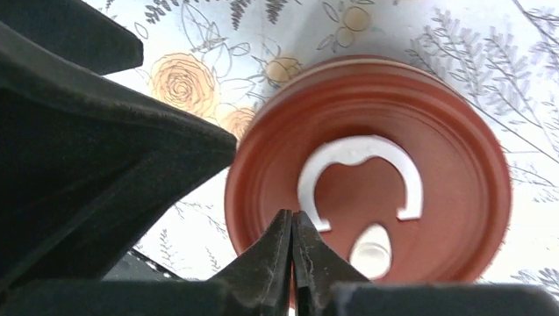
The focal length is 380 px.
pixel <132, 235> depth from viewpoint	10.6cm
pixel <538, 89> range from camera	18.5cm
camera range to pixel <533, 111>	18.9cm
sensor-to-pixel <465, 202> distance	14.4cm
depth order pixel <442, 127> vs pixel <13, 98> - farther	pixel <442, 127>
distance camera to pixel <309, 231>	11.4cm
dist pixel <309, 231> to pixel <465, 202>	7.0cm
